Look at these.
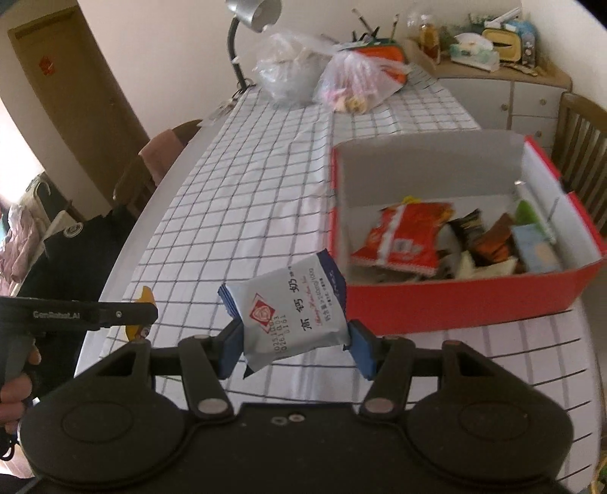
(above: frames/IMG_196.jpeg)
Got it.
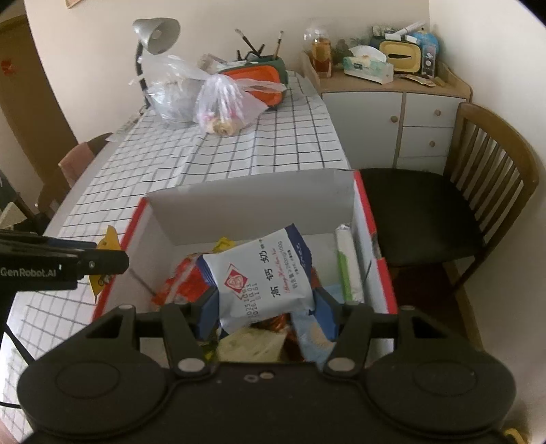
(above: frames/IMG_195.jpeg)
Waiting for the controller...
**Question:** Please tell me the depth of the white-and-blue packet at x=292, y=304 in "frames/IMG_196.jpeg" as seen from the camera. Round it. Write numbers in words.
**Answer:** Fourteen centimetres

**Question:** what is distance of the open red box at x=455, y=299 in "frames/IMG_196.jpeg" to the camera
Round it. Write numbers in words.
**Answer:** Twenty centimetres

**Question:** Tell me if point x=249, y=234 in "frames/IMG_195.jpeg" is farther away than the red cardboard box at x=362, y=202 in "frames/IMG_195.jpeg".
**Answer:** Yes

